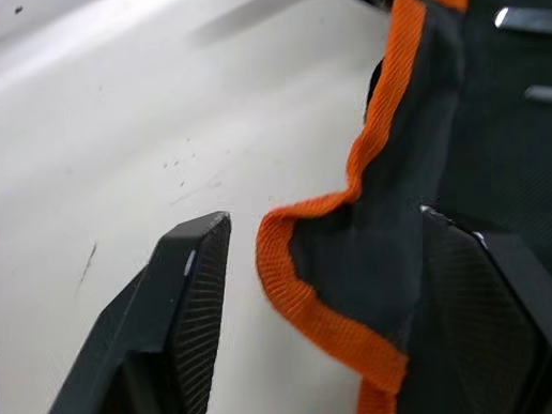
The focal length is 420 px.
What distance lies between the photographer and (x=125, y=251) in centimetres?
15.3

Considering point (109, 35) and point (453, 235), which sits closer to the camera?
point (453, 235)

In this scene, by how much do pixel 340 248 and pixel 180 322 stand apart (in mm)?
77

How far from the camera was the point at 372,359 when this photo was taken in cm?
10.8

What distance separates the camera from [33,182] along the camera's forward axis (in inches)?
7.03

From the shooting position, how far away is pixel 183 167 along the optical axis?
16.4cm

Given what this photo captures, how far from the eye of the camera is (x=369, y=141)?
0.431 feet

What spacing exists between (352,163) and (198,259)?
2.92 inches

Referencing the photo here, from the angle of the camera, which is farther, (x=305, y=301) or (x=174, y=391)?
(x=305, y=301)

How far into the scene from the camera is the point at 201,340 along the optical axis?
74mm

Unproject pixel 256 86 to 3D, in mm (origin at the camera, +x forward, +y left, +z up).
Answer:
(172, 8, 50)

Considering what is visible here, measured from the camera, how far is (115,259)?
0.153m

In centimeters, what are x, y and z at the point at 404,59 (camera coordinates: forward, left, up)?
(12.9, -4.0, 4.6)

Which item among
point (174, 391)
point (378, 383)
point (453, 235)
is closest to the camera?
point (174, 391)

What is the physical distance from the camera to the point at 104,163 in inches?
6.87

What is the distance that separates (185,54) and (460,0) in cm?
12.0

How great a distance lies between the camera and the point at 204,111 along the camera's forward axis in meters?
0.174

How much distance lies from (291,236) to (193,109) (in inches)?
3.19

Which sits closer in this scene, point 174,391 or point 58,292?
point 174,391

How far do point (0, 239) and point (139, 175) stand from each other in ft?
0.201

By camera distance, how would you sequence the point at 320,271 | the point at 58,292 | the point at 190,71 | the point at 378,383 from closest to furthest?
the point at 378,383 → the point at 320,271 → the point at 58,292 → the point at 190,71

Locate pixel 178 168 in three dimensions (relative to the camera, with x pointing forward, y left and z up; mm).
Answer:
(164, 38, 15)

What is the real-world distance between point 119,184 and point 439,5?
14.5 centimetres
